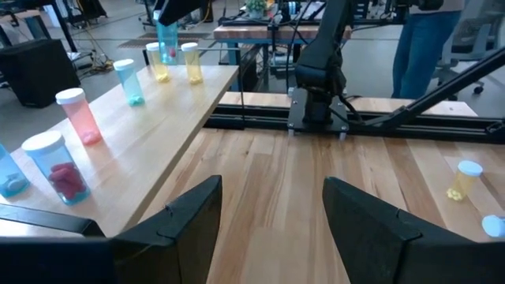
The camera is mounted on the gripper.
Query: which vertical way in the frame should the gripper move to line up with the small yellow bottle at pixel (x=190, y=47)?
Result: up
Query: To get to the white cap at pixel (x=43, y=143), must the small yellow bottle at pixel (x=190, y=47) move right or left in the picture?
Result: left
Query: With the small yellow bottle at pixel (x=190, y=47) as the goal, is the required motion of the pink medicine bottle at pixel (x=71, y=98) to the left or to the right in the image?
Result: right
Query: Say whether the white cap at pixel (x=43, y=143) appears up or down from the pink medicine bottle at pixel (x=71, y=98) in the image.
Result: down
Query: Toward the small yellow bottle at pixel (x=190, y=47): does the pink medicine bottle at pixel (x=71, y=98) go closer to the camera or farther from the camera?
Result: farther
